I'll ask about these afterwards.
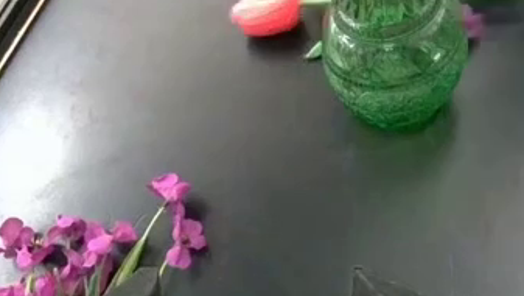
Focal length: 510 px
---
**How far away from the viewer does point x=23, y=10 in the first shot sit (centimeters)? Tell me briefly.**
Maybe 48.5 centimetres.

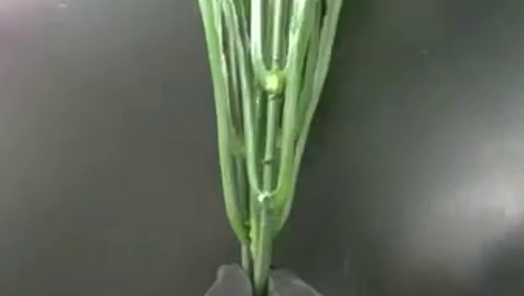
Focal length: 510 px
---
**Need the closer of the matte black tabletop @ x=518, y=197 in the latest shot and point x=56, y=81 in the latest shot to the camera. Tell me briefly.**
It looks like the matte black tabletop @ x=518, y=197 in the latest shot is nearer.

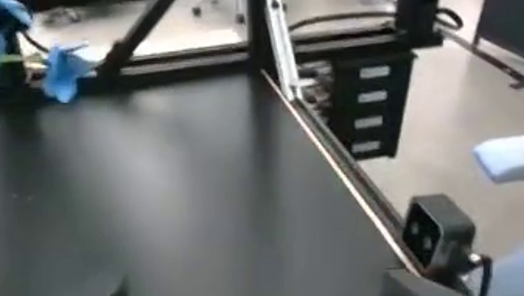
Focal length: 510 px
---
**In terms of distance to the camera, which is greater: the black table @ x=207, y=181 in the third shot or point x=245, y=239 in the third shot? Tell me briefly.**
I'd go with the black table @ x=207, y=181 in the third shot.

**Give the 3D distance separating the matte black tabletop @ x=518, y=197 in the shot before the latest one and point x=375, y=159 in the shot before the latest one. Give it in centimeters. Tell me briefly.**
Approximately 3.9 centimetres.

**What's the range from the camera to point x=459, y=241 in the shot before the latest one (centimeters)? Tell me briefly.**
Somewhere near 14.4 centimetres.

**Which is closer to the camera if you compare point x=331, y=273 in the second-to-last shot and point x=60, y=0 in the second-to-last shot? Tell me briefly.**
I'd say point x=331, y=273 in the second-to-last shot.

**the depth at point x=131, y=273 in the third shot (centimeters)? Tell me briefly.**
The camera is 37.5 centimetres from point x=131, y=273 in the third shot.

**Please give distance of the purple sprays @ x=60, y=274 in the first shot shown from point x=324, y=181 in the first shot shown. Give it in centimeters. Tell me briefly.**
Best guess: 18.0 centimetres.

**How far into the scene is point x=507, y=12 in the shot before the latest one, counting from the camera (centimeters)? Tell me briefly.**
It's about 15.0 centimetres away.

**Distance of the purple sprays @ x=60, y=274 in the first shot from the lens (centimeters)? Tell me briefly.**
Roughly 31.1 centimetres.

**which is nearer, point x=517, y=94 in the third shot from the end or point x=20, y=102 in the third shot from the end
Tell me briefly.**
Point x=517, y=94 in the third shot from the end sits closer.

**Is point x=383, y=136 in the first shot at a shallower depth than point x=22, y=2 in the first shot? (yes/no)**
Yes

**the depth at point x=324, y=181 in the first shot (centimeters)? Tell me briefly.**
Depth: 31.0 centimetres.

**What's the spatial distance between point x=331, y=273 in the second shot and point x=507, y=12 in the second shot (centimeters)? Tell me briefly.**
Roughly 8.7 centimetres.

